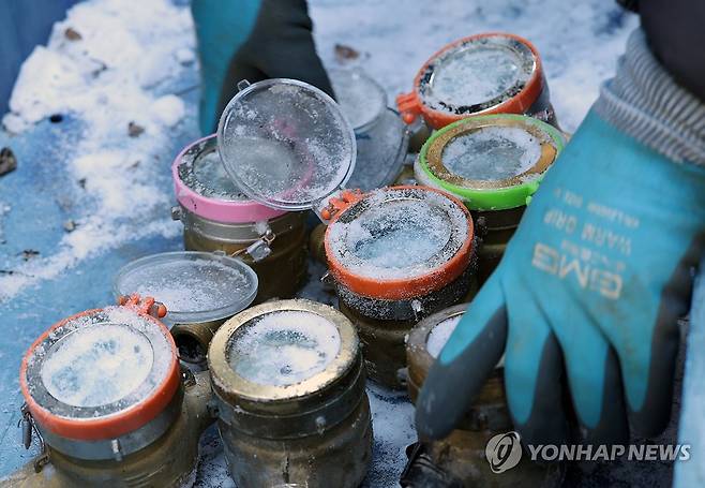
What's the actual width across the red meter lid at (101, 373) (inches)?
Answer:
Roughly 3.1 inches.
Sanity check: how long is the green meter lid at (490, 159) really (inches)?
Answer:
3.4 inches.
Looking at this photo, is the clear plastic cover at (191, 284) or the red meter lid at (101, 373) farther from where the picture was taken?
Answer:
The clear plastic cover.
